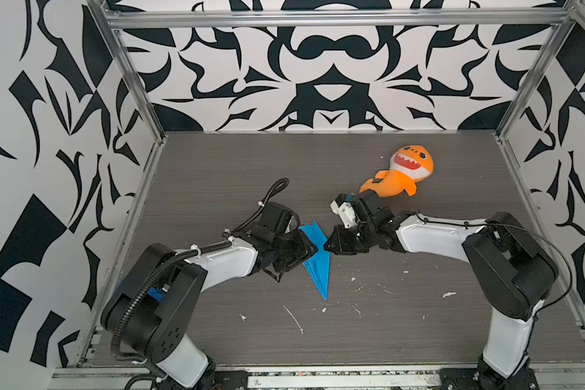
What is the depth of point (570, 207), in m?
0.96
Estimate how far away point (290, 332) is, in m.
0.84
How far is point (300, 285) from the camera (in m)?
0.91
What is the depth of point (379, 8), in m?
0.95
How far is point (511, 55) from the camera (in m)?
1.06
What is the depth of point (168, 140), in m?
1.24
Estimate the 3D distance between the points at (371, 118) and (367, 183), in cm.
27.5
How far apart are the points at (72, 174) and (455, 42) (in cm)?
105.5
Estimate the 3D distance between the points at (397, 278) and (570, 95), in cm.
67.1
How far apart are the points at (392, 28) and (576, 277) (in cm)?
81.8
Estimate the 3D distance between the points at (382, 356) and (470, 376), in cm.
18.3
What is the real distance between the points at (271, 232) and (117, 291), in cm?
31.7
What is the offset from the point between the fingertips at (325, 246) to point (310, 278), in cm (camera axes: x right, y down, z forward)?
-3.9, 7.4, -2.6
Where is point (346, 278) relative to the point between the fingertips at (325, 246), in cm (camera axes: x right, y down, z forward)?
5.4, 7.5, -2.2
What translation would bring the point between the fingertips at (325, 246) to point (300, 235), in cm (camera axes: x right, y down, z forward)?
-5.9, -4.7, -9.6
